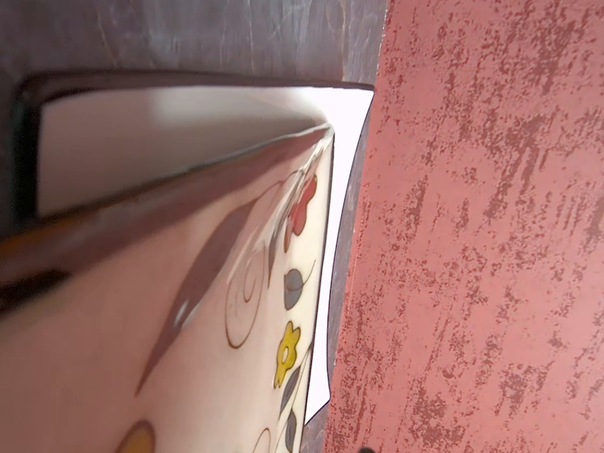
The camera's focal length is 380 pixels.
range to the surface at column 291, row 370:
202 mm
the surface at column 486, row 158 depth estimate:
361 mm
point-to-point distance the surface at column 289, row 238–the surface at column 291, row 370:
76 mm
range the surface at column 486, row 158 to the surface at column 383, row 34:
129 mm
the surface at column 53, row 57 range from camera:
75 mm
